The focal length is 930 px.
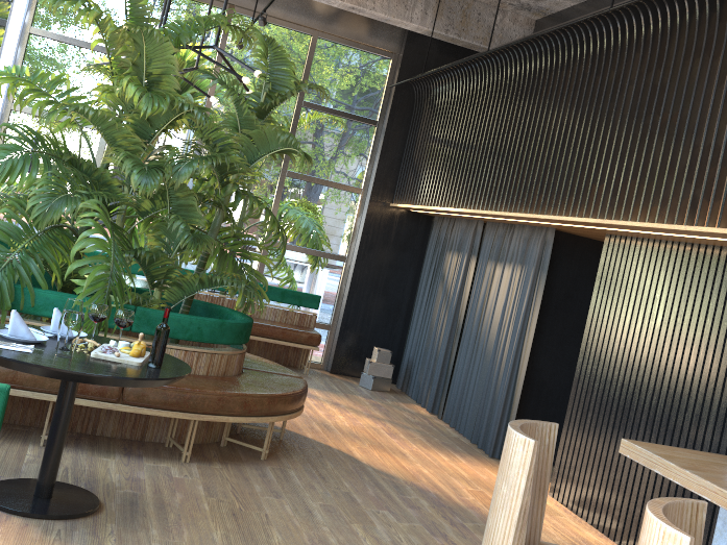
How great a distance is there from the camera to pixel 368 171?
35.4 feet

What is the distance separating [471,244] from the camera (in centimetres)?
938

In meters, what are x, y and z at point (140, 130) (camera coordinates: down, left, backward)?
(-0.99, 1.54, -6.56)

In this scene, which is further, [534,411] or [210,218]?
[534,411]

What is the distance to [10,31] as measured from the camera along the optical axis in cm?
954

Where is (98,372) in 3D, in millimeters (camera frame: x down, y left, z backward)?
(438, 1161, -4232)

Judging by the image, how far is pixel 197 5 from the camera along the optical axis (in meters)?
10.2

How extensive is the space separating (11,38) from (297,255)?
3.72 meters

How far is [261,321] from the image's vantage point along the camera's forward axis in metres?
10.2

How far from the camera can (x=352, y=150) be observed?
10.8m

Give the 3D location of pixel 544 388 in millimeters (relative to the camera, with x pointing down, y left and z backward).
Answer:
(1009, -1584, -8017)

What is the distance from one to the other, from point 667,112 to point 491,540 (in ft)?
11.8

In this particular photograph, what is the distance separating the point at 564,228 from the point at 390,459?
2298 mm

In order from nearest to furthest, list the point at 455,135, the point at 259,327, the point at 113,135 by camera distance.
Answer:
the point at 113,135 → the point at 455,135 → the point at 259,327

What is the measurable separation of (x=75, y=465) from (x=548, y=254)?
408cm

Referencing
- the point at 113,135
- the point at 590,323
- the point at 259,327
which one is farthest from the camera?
the point at 259,327

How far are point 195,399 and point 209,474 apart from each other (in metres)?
0.45

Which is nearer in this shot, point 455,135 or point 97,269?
point 97,269

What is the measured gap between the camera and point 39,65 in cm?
987

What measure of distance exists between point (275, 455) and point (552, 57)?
373 cm

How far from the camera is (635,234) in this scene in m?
6.30

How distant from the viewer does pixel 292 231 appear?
1070 cm

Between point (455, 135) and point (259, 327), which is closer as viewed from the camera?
point (455, 135)
